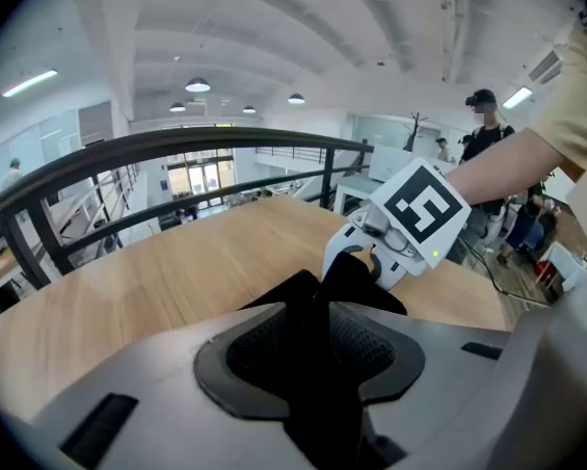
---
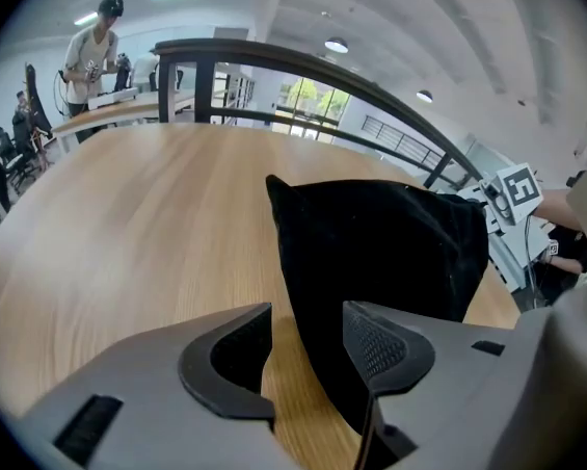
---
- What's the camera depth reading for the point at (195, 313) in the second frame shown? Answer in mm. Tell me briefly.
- 99 mm.
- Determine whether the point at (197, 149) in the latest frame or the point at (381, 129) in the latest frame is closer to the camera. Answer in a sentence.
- The point at (197, 149) in the latest frame is nearer.
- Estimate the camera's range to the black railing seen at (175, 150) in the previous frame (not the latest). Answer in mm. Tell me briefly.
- Somewhere near 383 mm.
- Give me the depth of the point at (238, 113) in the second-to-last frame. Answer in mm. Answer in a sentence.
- That's 4900 mm.
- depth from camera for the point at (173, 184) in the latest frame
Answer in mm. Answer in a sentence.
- It's roughly 176 mm from the lens.
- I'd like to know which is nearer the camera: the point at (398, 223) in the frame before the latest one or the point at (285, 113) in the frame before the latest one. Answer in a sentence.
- The point at (398, 223) in the frame before the latest one is closest.
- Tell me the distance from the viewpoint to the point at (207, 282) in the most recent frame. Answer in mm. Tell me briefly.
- Maybe 117 mm.
